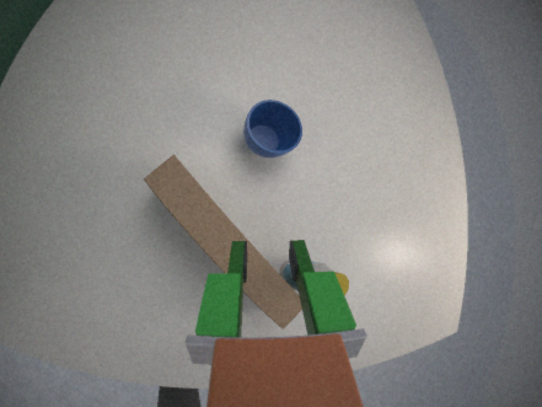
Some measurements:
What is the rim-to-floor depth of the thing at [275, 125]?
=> 0.05 metres
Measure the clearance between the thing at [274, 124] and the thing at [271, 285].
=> 0.09 metres
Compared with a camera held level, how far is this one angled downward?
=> 69°
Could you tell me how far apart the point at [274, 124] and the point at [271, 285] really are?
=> 0.24 metres
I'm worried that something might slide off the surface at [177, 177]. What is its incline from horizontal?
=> 0°
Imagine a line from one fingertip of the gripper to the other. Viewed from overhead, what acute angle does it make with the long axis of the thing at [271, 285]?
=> 48°
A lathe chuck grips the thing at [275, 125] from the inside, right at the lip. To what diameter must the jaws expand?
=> 0.07 metres
